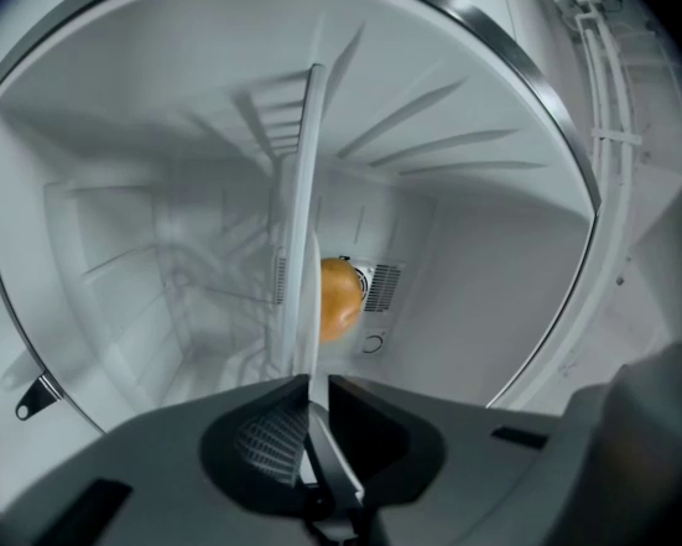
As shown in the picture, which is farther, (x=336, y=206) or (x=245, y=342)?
(x=245, y=342)

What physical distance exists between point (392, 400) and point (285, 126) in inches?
7.06

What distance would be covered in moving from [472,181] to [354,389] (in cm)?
21.1

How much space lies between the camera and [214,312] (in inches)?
9.98

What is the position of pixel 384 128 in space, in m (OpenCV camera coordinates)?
(0.030, -0.095, 0.106)

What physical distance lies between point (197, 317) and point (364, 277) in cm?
27.8

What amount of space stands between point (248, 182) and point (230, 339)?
0.253 meters

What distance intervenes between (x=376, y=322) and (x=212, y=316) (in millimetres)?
287

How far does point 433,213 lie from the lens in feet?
0.913

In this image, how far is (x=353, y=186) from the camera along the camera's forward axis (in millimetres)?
239

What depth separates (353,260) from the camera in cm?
28.0

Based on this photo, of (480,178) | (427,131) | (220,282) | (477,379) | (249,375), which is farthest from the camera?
(249,375)

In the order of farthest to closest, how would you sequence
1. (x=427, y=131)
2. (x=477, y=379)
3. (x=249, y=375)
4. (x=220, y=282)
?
(x=249, y=375) > (x=220, y=282) > (x=477, y=379) > (x=427, y=131)

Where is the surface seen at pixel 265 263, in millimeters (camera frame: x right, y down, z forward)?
(-104, -15, 246)

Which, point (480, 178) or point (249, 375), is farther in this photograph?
point (249, 375)

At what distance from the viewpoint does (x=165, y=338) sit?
18.1 centimetres

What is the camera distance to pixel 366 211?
0.256 meters

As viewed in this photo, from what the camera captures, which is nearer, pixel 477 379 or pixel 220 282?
pixel 477 379

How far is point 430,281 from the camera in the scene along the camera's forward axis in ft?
0.962

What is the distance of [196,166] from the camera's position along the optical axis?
6.85 inches

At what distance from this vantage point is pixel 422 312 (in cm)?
30.0

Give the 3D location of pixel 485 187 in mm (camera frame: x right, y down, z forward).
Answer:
(151, -90, 162)

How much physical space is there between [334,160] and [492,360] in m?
0.300
